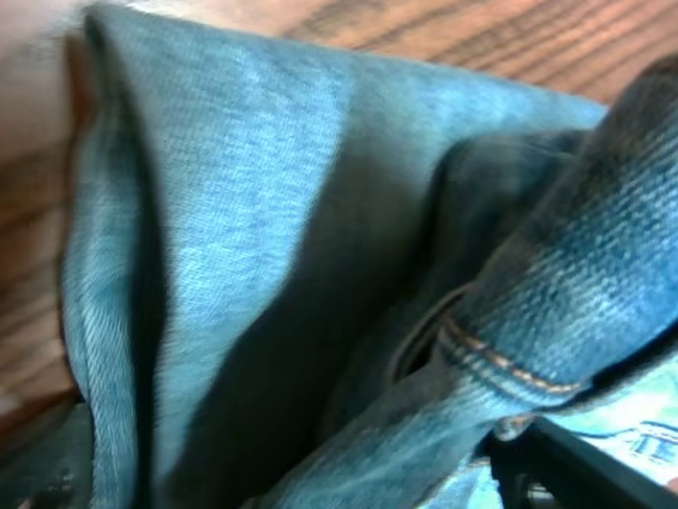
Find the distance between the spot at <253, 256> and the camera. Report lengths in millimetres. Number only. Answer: 79
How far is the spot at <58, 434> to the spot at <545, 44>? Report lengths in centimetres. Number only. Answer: 16.2
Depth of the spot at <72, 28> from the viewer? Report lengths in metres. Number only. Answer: 0.074
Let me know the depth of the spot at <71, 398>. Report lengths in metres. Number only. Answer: 0.088
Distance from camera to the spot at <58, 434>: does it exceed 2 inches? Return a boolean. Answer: True
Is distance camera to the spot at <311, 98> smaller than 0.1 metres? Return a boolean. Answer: True
